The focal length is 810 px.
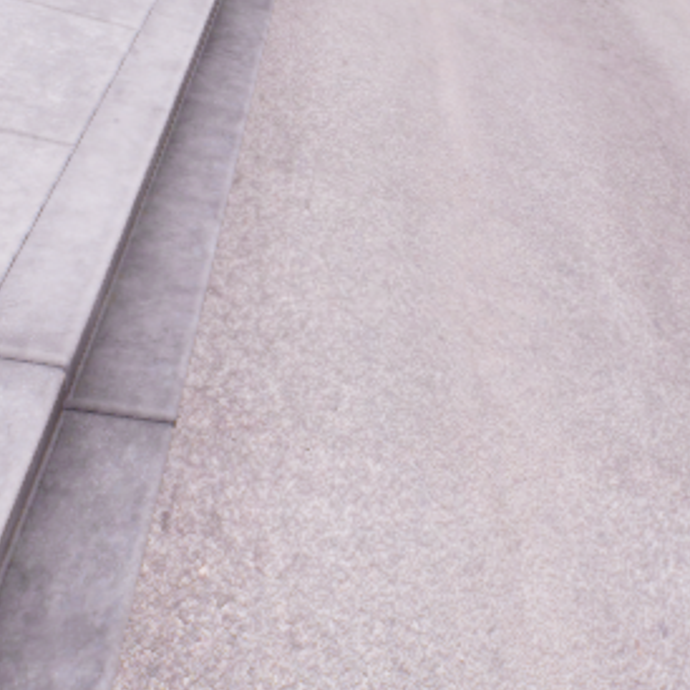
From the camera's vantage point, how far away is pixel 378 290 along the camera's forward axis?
4.19 meters

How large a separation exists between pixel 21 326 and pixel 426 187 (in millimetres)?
2680

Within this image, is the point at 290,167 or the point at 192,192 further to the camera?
the point at 290,167

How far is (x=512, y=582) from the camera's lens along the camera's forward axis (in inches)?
125

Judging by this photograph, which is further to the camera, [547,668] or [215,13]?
[215,13]

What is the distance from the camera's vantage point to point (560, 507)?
11.5 feet

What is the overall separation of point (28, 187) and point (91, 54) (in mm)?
1315

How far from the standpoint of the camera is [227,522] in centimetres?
311

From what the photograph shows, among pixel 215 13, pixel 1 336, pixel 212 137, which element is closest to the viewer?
pixel 1 336

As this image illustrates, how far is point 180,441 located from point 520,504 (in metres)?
1.40

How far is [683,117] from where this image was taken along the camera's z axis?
23.0 ft

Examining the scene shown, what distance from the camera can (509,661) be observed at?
9.75ft

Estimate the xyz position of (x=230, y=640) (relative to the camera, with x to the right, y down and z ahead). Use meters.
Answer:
(-0.34, 0.92, 2.82)

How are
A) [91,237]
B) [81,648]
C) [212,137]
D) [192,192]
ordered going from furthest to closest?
[212,137] > [192,192] > [91,237] > [81,648]

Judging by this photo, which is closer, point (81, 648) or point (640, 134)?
point (81, 648)

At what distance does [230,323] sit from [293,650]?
1.49 metres

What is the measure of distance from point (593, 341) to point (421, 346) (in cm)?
104

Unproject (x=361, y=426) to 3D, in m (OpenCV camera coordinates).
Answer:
(0.09, 0.33, 3.55)

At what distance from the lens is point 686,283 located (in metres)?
4.98

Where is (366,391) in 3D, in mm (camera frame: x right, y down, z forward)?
(116, 186, 3692)

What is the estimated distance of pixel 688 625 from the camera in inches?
127

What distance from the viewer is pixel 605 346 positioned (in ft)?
14.2

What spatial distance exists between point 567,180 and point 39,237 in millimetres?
3605
